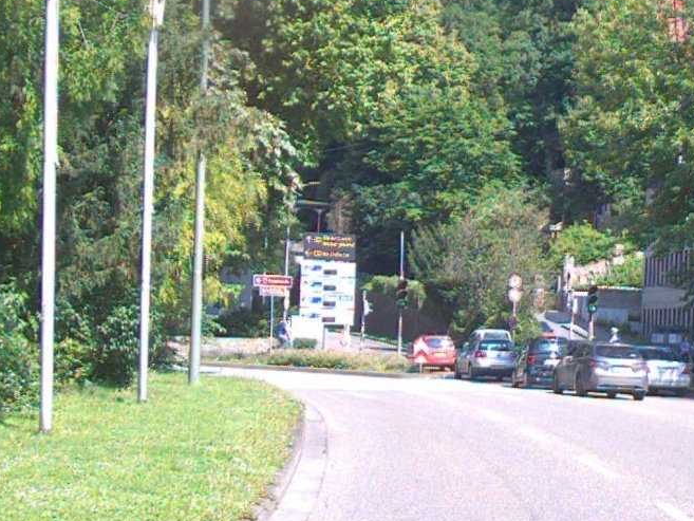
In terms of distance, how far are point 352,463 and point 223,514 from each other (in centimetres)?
743

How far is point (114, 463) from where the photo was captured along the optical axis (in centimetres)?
1602

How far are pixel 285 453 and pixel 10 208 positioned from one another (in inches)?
206

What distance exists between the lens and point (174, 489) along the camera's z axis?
13853mm

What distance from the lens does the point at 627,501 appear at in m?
15.4

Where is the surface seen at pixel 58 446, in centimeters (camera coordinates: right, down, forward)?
(-305, 189, 1856)

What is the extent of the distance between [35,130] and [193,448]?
16.5 feet

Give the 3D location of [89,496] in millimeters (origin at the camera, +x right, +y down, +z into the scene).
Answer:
(-1977, 1737, 13424)

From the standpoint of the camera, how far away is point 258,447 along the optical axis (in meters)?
19.2

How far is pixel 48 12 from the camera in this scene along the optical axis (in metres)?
21.2

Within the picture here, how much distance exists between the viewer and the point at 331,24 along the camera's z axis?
79.8 meters

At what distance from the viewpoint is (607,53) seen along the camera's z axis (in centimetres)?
5477

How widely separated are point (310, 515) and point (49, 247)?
10.8m

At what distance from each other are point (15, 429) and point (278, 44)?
6106 cm

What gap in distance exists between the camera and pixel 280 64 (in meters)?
80.9

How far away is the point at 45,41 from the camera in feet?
70.6

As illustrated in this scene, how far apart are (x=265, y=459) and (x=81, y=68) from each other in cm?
619

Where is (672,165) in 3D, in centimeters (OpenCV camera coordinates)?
(999, -281, 5190)
